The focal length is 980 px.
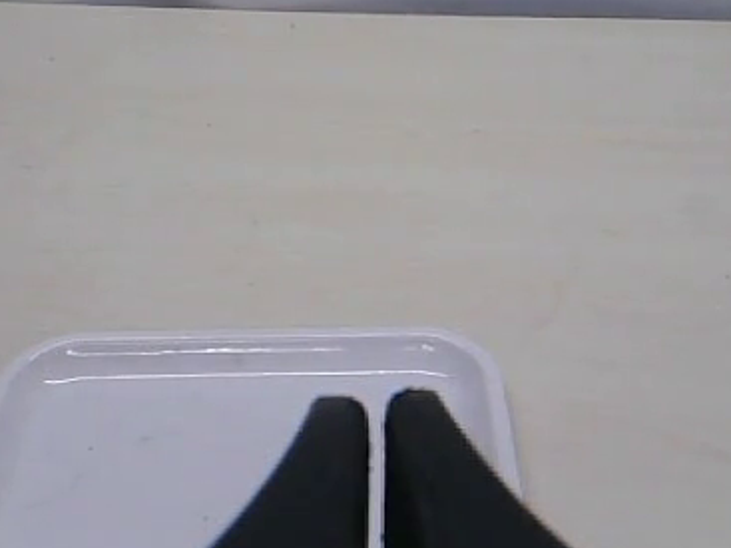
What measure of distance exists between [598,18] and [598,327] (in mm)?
335

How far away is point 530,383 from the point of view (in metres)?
0.397

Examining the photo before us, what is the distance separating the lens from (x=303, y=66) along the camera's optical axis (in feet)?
2.055

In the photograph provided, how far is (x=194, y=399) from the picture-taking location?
39.1 centimetres

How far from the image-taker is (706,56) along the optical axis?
2.077 feet

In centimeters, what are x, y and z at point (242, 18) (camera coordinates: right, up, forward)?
(-8.8, 18.1, 68.8)

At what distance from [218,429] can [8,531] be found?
0.081 meters

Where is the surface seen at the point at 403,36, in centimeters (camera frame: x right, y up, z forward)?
(2.6, 16.1, 66.1)

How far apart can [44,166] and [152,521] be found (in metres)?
0.256

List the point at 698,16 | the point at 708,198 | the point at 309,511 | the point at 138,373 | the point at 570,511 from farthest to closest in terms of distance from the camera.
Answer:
the point at 698,16
the point at 708,198
the point at 138,373
the point at 570,511
the point at 309,511

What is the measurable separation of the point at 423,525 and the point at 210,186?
44.2 centimetres

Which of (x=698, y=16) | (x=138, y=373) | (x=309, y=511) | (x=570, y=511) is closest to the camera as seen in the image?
(x=309, y=511)

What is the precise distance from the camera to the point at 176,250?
0.469 metres

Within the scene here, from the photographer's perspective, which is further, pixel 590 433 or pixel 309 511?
pixel 590 433

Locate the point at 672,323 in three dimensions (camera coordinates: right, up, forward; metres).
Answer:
(0.131, -0.021, 0.426)

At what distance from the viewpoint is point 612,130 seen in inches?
21.97

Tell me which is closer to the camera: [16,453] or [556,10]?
[16,453]

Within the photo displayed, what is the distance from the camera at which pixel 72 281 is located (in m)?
0.451

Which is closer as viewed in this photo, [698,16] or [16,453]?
[16,453]

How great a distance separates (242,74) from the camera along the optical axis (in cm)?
61.9

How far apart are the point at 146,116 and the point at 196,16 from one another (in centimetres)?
14.8

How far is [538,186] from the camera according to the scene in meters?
0.511

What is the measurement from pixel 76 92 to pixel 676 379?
39.6 cm
